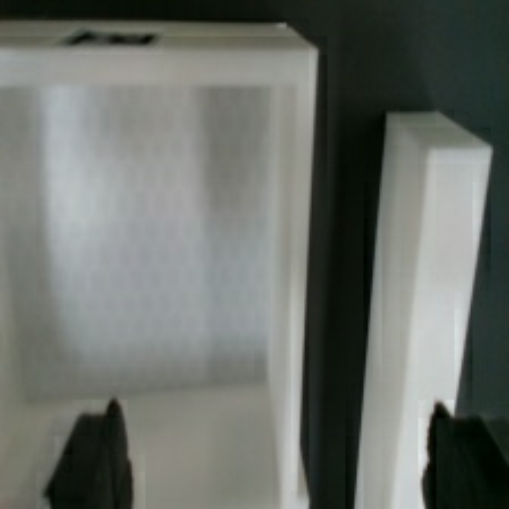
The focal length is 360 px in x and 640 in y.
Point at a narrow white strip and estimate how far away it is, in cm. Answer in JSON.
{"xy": [432, 296], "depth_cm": 11.9}
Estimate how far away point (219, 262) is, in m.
0.139
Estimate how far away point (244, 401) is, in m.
0.144
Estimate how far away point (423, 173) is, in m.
0.112
